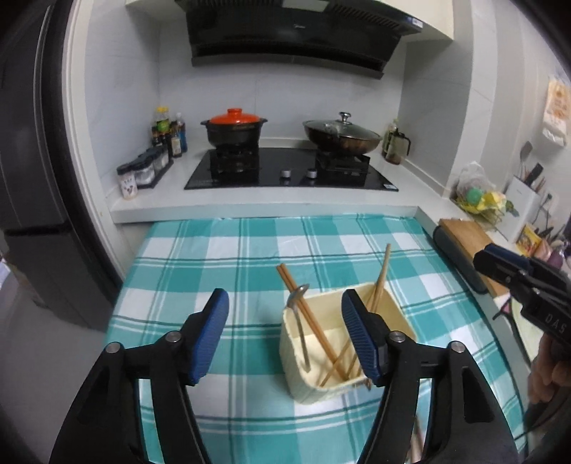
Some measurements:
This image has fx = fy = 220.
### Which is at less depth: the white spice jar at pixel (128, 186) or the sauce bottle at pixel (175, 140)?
the white spice jar

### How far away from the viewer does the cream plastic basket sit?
approx. 20.2 cm

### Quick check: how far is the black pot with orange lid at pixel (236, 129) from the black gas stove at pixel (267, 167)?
approx. 18.3 cm

